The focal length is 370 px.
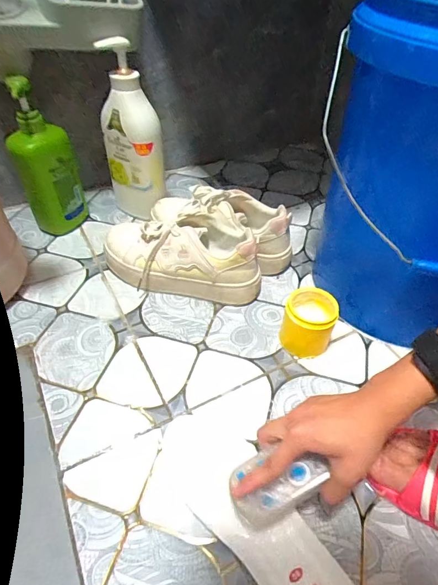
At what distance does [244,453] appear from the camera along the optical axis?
0.40m

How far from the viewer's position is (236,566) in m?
0.32

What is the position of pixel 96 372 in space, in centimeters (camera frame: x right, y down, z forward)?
(-15.3, 10.0, 45.9)

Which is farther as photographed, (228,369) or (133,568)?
(228,369)

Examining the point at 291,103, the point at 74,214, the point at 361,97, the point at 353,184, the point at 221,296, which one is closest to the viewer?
the point at 361,97

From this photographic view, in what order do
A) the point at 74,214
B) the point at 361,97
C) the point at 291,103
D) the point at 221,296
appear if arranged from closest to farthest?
1. the point at 361,97
2. the point at 221,296
3. the point at 74,214
4. the point at 291,103

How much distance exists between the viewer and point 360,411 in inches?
12.23

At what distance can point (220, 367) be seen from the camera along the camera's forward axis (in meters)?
0.47

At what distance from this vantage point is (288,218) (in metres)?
0.54

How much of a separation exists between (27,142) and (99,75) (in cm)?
15.1

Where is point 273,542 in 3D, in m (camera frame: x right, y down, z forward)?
(0.049, 0.222, 0.324)

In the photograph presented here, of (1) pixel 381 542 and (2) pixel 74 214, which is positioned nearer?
(1) pixel 381 542

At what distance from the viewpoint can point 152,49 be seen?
2.167 feet

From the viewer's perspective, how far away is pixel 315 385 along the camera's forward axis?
1.490 ft

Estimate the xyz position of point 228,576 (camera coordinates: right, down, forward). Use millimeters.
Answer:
(9, 246, 317)

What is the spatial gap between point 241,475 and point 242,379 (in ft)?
0.44

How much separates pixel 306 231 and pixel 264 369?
322 mm

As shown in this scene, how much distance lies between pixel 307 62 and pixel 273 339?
2.155ft

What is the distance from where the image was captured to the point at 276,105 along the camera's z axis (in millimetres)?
871

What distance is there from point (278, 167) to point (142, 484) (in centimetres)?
70.6

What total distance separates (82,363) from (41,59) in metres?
0.44

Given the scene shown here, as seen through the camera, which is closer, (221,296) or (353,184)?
(353,184)

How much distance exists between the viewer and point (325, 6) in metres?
0.72
